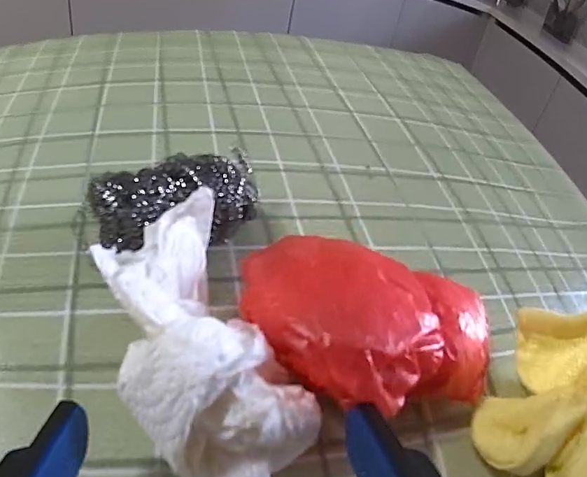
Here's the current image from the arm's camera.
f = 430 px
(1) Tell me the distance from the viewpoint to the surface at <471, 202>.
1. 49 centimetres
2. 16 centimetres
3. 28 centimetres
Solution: 3
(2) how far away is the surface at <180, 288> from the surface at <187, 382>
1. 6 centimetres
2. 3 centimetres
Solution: 2
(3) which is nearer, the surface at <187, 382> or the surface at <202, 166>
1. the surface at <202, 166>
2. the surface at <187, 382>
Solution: 2
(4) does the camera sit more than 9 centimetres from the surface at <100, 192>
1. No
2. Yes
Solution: 2
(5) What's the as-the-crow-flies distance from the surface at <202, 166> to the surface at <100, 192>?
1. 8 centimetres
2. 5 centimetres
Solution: 2
